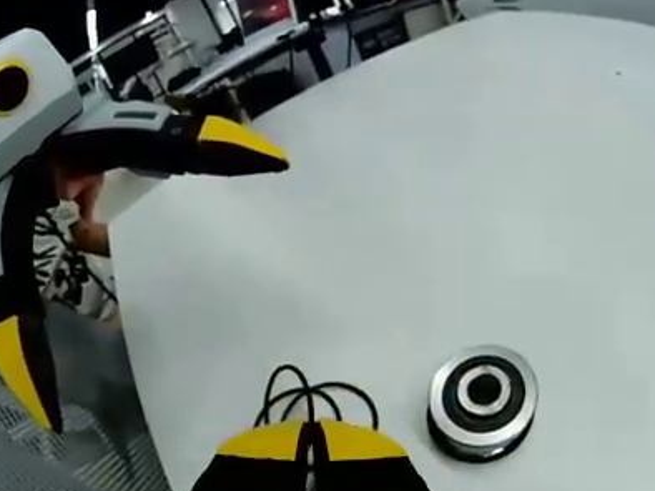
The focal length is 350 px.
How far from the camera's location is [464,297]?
166mm

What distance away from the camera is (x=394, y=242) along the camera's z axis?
0.700ft

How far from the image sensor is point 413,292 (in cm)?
18.1

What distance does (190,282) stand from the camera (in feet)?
0.858

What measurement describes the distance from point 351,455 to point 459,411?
5.0cm

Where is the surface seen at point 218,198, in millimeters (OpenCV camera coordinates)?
(-114, -49, 356)

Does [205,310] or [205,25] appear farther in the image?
[205,25]

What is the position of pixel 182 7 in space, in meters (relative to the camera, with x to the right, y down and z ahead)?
(-1.561, -2.606, 2.969)

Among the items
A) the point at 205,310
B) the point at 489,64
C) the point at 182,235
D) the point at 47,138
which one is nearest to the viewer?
the point at 47,138

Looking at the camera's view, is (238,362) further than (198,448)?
Yes

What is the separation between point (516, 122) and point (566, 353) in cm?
21.8

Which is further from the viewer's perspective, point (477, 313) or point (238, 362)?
point (238, 362)

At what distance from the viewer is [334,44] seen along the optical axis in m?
1.534

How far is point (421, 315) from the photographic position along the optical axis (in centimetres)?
16.9

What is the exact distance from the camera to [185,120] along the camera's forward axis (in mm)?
164

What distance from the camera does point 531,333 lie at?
13.7cm

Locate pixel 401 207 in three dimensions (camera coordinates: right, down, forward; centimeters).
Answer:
(5.1, -2.6, 23.6)

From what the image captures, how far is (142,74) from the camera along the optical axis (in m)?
2.180

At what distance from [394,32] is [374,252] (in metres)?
1.813

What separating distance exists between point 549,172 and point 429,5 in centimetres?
193.9

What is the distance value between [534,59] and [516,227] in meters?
0.340

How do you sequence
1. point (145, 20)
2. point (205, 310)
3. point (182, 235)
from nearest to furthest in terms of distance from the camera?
point (205, 310) < point (182, 235) < point (145, 20)

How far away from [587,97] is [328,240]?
0.295m
